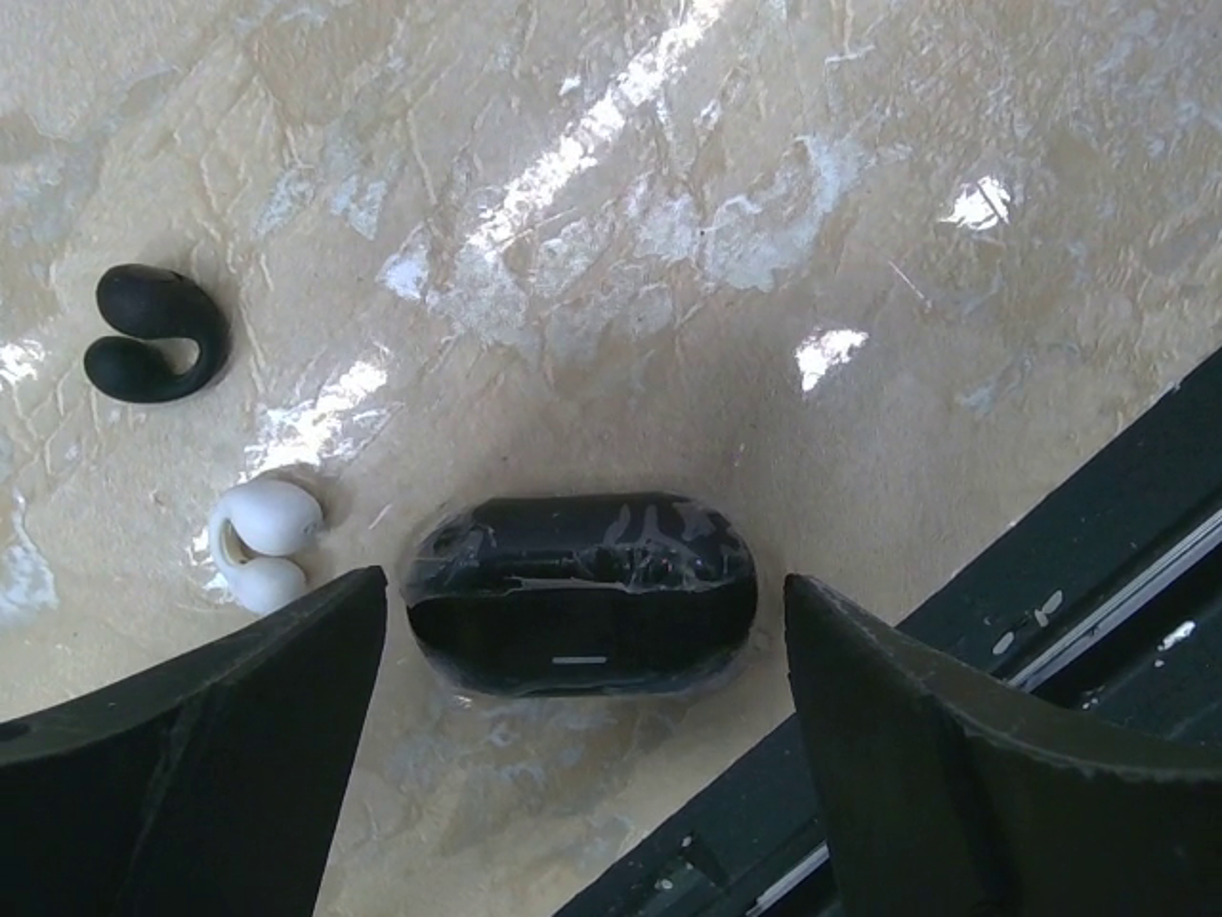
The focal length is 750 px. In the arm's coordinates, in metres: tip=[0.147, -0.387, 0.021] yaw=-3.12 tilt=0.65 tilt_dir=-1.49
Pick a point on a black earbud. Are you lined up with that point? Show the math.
Black earbud: pixel (149, 304)
Spot straight below the gripper: (582, 587)
Offset right in the image ≈ -0.079 m
Offset up in the image ≈ 0.055 m
Image right, in the arm's axes = (cos(yaw), sin(yaw)) = (cos(-3.12), sin(-3.12)) = (-1.000, -0.022)
Image up, in the arm's axes = (-sin(yaw), cos(yaw)) = (0.022, -1.000)
Move = offset right · image right + offset up · image up = -0.079 · (-1.000, -0.022) + 0.055 · (0.022, -1.000) = (0.080, -0.053) m
New position = tip + move = (0.147, -0.387) + (0.080, -0.053) = (0.227, -0.440) m
Distance to move = √(0.080² + (-0.053)²) = 0.096 m
Lined up (within 0.02 m)? 0.096 ≥ 0.02, so no
